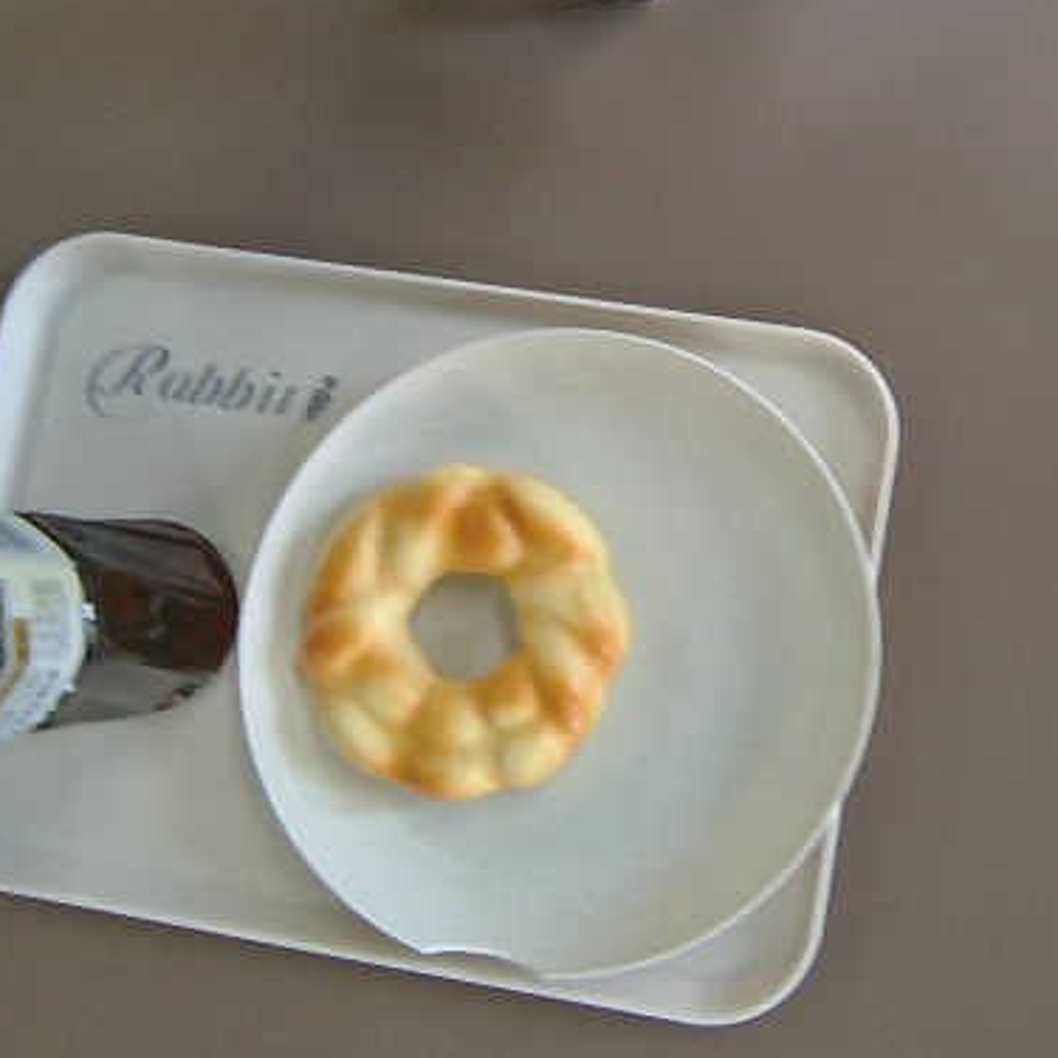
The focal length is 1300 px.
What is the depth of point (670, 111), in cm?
44.9
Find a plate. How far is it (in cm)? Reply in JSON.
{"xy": [712, 771], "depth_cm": 41.6}
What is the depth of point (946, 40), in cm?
44.4
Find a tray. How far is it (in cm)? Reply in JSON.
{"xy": [162, 368], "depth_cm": 45.2}
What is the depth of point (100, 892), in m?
0.428
